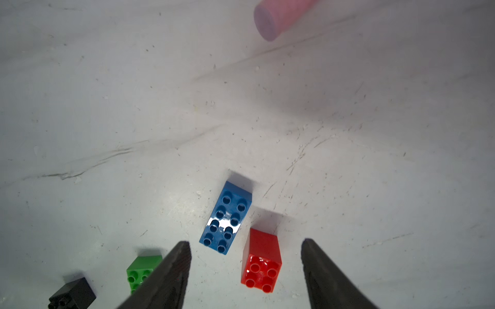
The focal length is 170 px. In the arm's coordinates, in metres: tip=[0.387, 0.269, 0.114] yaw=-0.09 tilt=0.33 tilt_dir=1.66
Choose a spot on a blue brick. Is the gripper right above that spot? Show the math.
Blue brick: at (234, 201)
Spot straight below the gripper: (251, 188)
Gap right in the image ~ -0.016 m
Gap up in the image ~ -0.008 m
Image right, in the arm's axes = (cos(yaw), sin(yaw)) = (cos(-0.09), sin(-0.09)) = (0.996, -0.090)
Image up, in the arm's axes = (-sin(yaw), cos(yaw)) = (0.090, 0.996)
Move = gap right * image right + gap up * image up = -0.016 * (0.996, -0.090) + (-0.008) * (0.090, 0.996) = (-0.017, -0.007) m
New position = tip + move = (0.387, 0.269) + (-0.017, -0.007) = (0.370, 0.262) m
Length of the move = sqrt((-0.017)**2 + (-0.007)**2) = 0.018 m
Lined up (within 0.02 m)? 0.018 < 0.02, so yes
